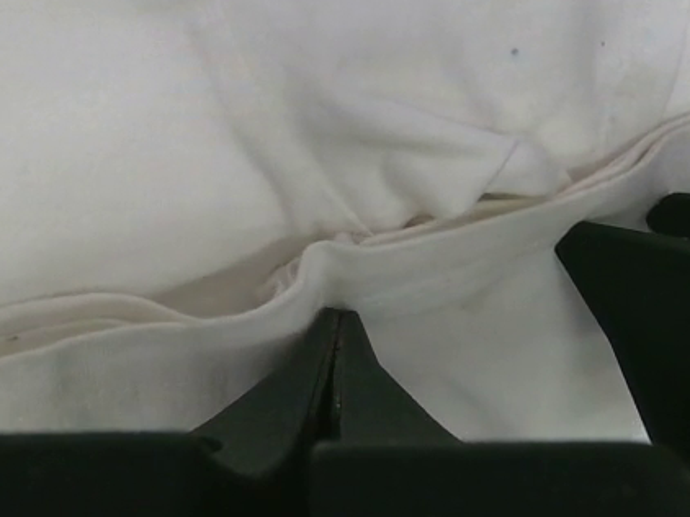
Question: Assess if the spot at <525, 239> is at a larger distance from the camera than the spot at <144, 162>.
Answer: yes

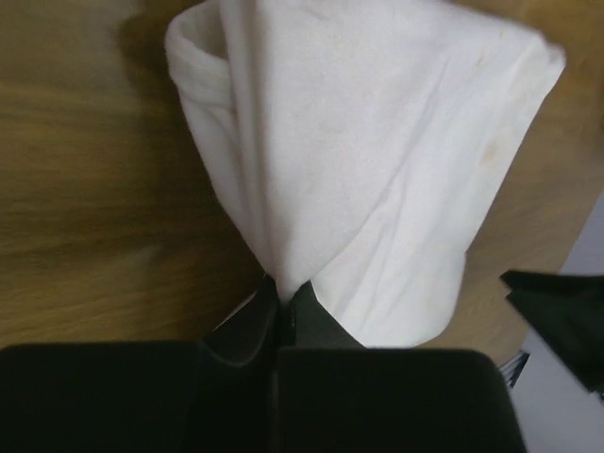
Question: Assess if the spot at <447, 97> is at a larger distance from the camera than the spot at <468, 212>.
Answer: no

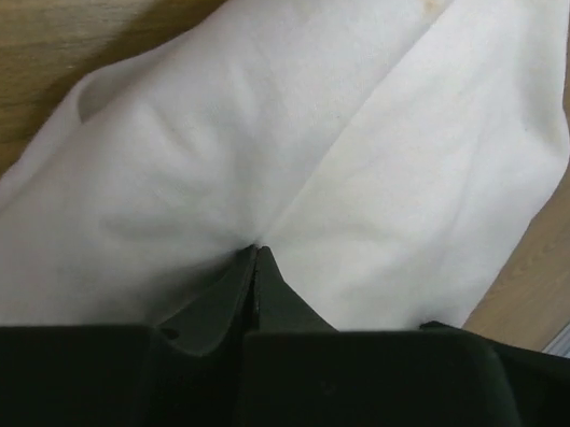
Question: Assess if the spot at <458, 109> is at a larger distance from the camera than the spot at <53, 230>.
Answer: yes

